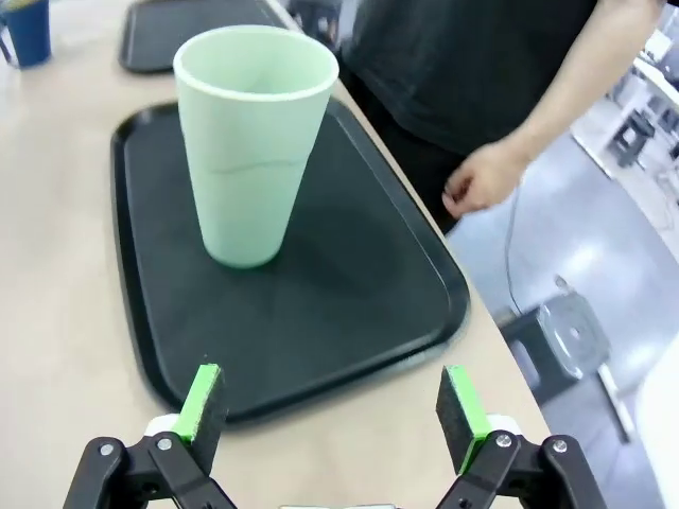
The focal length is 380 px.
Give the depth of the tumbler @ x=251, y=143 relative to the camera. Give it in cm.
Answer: 18.2
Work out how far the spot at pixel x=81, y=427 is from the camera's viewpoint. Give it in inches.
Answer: 8.1
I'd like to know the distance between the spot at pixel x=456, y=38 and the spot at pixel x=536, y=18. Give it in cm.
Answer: 10.6
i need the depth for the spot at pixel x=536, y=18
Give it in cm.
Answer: 34.6
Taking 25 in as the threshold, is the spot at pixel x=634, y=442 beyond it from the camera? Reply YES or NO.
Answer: YES
